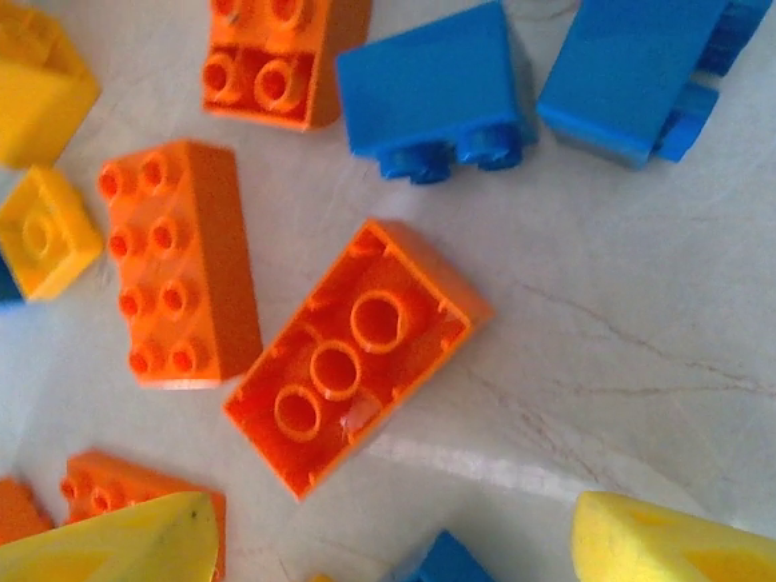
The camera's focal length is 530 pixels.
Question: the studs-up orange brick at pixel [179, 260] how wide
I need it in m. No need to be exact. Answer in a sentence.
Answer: The studs-up orange brick at pixel [179, 260] has a width of 0.04m.

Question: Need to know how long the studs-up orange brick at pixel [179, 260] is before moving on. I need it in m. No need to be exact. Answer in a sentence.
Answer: The longest side of the studs-up orange brick at pixel [179, 260] is approximately 0.06m.

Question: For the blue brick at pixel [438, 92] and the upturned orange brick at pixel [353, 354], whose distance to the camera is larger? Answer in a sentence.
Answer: Comparing the blue brick at pixel [438, 92] with the upturned orange brick at pixel [353, 354], the object at greater depth is the upturned orange brick.

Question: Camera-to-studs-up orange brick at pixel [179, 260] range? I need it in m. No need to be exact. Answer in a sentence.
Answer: The distance between the lens and the studs-up orange brick at pixel [179, 260] is 0.14m.

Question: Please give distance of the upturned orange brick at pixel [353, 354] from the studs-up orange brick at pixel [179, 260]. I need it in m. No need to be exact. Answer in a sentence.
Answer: The distance separating the upturned orange brick at pixel [353, 354] and the studs-up orange brick at pixel [179, 260] is roughly 0.06m.

